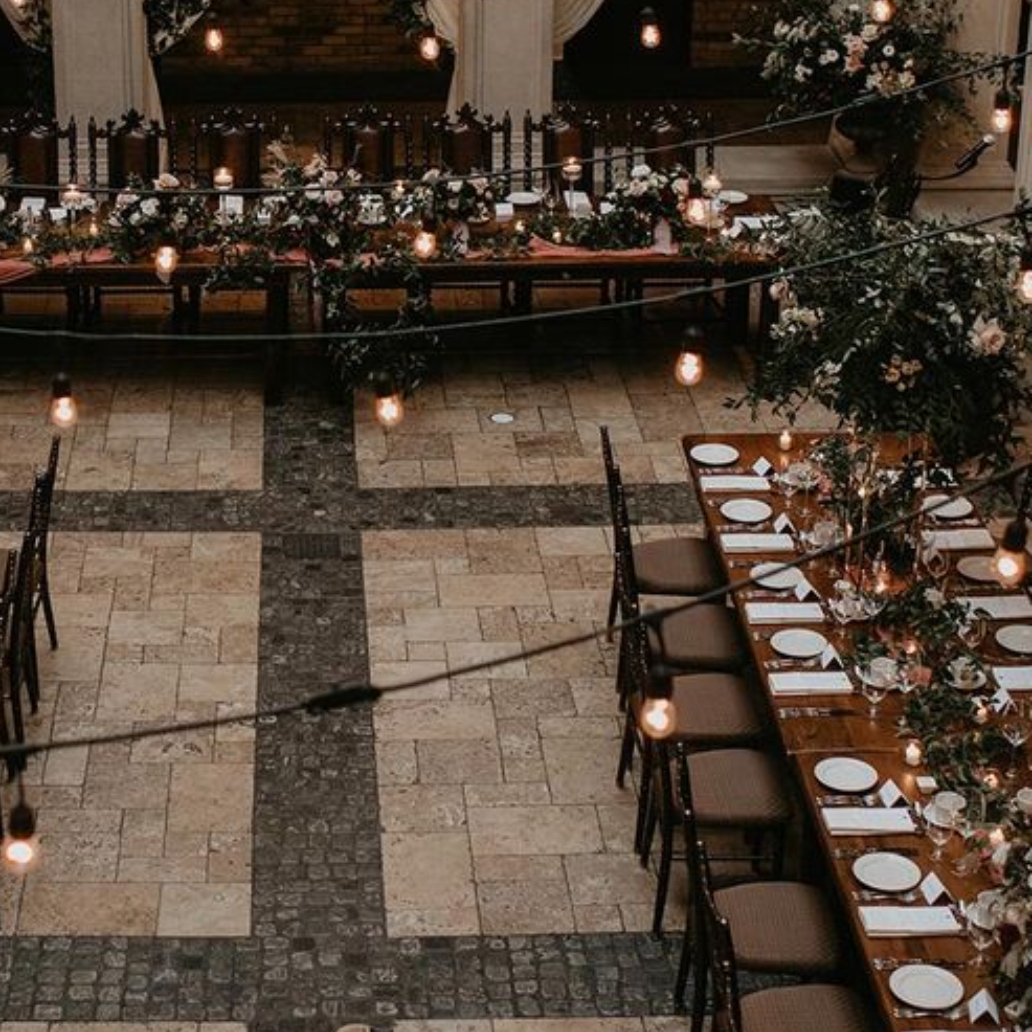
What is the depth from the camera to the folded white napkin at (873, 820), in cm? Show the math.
Opposite edges: (822, 820), (914, 822)
Real size across the line of sight ≈ 29.1 cm
Apparent size = √((914 - 822)² + (822 - 820)²) = 92 px
Focal length ≈ 2420 px
Distance = focal length · real size / apparent size = 2420 · 29.1 / 92 = 765.5 cm
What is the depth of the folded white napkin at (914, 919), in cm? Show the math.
Opposite edges: (861, 921), (959, 922)
Real size across the line of sight ≈ 29.1 cm
Apparent size = √((959 - 861)² + (922 - 921)²) = 98 px
Distance = focal length · real size / apparent size = 2420 · 29.1 / 98 = 718.6 cm
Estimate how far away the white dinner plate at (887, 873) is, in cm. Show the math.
Opposite edges: (852, 872), (923, 875)
Real size across the line of sight ≈ 21.7 cm
Apparent size = √((923 - 852)² + (875 - 872)²) = 71 px
Distance = focal length · real size / apparent size = 2420 · 21.7 / 71 = 739.6 cm
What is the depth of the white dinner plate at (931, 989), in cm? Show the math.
Opposite edges: (888, 988), (964, 988)
Real size across the line of sight ≈ 21.6 cm
Apparent size = 964 - 888 = 76 px
Distance = focal length · real size / apparent size = 2420 · 21.6 / 76 = 687.8 cm
